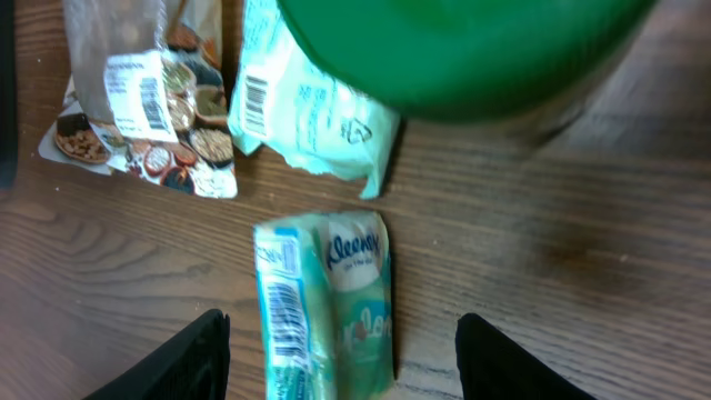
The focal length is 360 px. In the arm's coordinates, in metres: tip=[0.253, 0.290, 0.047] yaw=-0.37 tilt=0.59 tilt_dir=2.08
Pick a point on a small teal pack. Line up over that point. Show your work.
Small teal pack: pixel (322, 251)
Spot straight below the gripper: (417, 276)
Error right in the image: about -0.017 m
Error up in the image: about 0.017 m
Image right, in the arm's axes = (cos(yaw), sin(yaw)) = (cos(-0.37), sin(-0.37)) = (0.932, -0.362)
Image up, in the arm's axes = (-sin(yaw), cos(yaw)) = (0.362, 0.932)
Move = error right * image right + error up * image up = -0.017 * (0.932, -0.362) + 0.017 * (0.362, 0.932) = (-0.010, 0.022) m
New position = tip + move = (0.253, 0.290) + (-0.010, 0.022) = (0.243, 0.312) m
Length of the move = sqrt((-0.010)^2 + 0.022^2) = 0.024 m
Lined up already (within 0.02 m)? 0.024 >= 0.02, so no
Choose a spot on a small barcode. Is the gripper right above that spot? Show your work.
Small barcode: pixel (287, 320)
Spot straight below the gripper: (417, 276)
Error right in the image: about -0.027 m
Error up in the image: about -0.005 m
Image right, in the arm's axes = (cos(yaw), sin(yaw)) = (cos(-0.37), sin(-0.37)) = (0.932, -0.362)
Image up, in the arm's axes = (-sin(yaw), cos(yaw)) = (0.362, 0.932)
Move = error right * image right + error up * image up = -0.027 * (0.932, -0.362) + (-0.005) * (0.362, 0.932) = (-0.027, 0.005) m
New position = tip + move = (0.253, 0.290) + (-0.027, 0.005) = (0.226, 0.295) m
Length of the move = sqrt((-0.027)^2 + 0.005^2) = 0.027 m
Lined up (within 0.02 m)? 0.027 >= 0.02, so no
